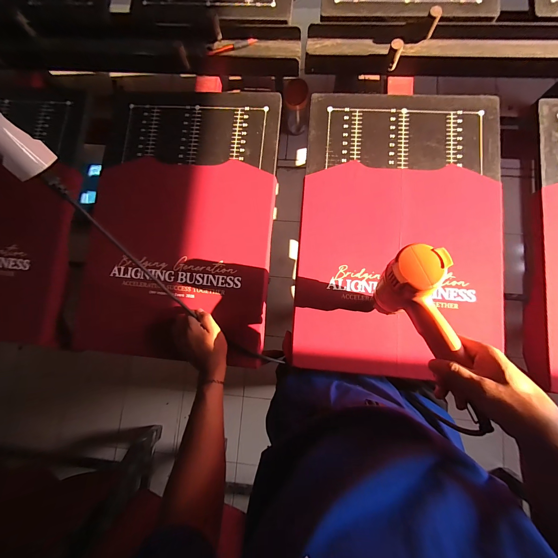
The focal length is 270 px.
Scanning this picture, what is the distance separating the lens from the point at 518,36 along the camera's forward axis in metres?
0.63

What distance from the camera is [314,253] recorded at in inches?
22.42

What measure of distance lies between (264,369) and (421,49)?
1.40 m

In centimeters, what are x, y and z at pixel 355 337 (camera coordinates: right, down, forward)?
(15.4, 11.9, 54.6)

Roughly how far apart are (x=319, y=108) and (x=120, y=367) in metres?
1.62

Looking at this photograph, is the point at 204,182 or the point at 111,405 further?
the point at 111,405

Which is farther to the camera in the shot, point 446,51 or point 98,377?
point 98,377

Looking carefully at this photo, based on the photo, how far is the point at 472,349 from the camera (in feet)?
1.05

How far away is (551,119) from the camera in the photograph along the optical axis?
0.58m

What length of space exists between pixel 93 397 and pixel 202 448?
4.789ft

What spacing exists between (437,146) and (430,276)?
419 millimetres

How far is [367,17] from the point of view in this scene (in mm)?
645

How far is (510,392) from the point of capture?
269mm

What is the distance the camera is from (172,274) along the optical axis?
58.4cm

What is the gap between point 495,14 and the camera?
24.84 inches

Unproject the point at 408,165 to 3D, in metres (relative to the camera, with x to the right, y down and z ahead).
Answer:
(0.276, -0.243, 0.582)

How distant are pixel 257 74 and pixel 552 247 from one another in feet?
2.69

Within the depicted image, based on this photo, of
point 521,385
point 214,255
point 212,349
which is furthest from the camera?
point 214,255

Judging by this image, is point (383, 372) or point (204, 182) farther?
point (204, 182)

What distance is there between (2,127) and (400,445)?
0.57 meters

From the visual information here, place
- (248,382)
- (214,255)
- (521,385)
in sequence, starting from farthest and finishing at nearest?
1. (248,382)
2. (214,255)
3. (521,385)

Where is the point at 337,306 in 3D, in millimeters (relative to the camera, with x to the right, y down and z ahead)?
(120, 56, 554)

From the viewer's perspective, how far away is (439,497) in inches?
10.82
